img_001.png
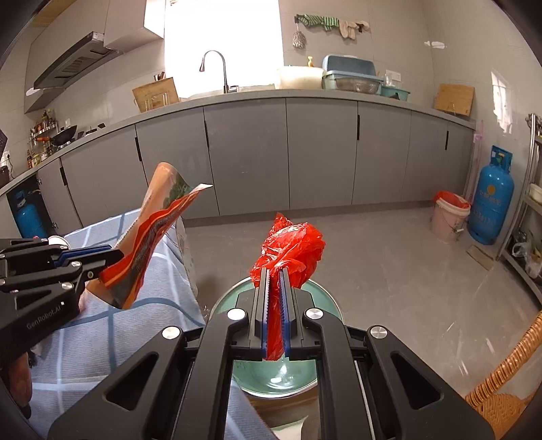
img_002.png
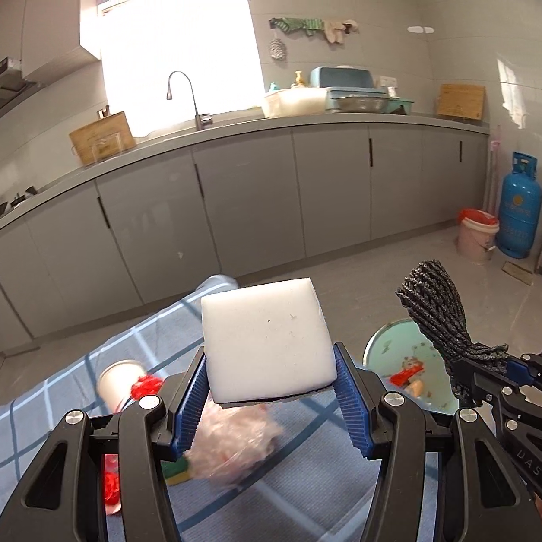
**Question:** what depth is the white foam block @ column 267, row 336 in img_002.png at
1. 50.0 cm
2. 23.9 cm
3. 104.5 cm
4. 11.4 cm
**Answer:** 4

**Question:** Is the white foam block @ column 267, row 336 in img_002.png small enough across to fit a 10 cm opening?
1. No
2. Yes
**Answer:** 2

